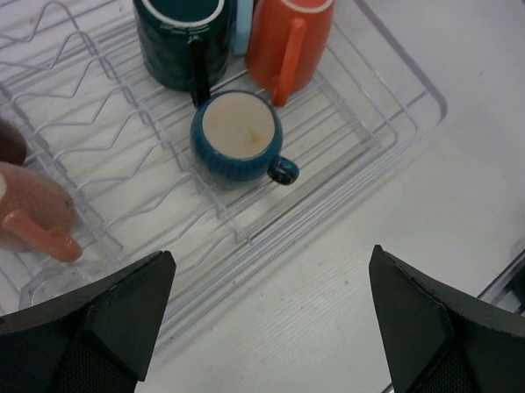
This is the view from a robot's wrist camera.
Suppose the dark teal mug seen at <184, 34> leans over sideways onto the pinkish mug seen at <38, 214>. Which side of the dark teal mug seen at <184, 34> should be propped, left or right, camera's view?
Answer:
left
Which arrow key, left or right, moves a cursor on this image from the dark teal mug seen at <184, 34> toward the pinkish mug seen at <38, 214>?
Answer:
left
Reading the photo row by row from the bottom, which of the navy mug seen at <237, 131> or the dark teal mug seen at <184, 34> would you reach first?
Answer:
the navy mug
